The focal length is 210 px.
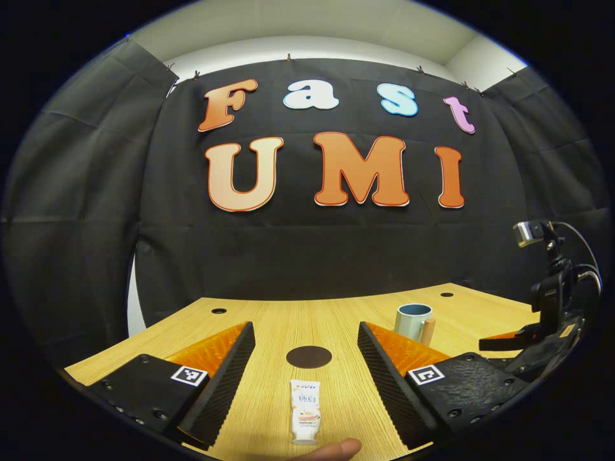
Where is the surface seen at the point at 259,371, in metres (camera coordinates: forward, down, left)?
(0.301, 0.308, 0.092)

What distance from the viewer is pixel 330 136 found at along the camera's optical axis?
0.73m

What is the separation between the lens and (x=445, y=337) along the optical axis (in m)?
0.34

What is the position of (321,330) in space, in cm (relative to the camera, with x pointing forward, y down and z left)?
(49.1, 30.3, -4.0)

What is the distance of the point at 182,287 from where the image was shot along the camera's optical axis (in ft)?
2.22

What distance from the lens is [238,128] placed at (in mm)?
712

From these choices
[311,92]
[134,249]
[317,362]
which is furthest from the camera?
[311,92]

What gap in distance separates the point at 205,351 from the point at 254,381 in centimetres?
28.8

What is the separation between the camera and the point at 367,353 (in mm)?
114

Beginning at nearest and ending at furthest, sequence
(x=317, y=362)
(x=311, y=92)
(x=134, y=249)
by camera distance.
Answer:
(x=317, y=362) < (x=134, y=249) < (x=311, y=92)

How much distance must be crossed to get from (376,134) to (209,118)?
2.392ft

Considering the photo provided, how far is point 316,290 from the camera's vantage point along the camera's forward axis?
0.74m

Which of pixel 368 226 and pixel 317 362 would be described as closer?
pixel 317 362

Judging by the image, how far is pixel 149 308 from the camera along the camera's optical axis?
0.56m

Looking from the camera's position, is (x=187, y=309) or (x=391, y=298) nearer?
(x=187, y=309)

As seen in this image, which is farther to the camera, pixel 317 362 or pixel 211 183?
pixel 211 183

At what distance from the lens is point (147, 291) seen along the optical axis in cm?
57.3

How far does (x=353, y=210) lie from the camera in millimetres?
736

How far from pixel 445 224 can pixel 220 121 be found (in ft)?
3.61

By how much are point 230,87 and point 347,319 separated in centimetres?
124.1

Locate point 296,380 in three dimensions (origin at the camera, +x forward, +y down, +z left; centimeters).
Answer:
(27.4, 30.5, 1.8)

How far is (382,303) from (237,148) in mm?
848

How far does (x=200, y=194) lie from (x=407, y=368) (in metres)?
0.83
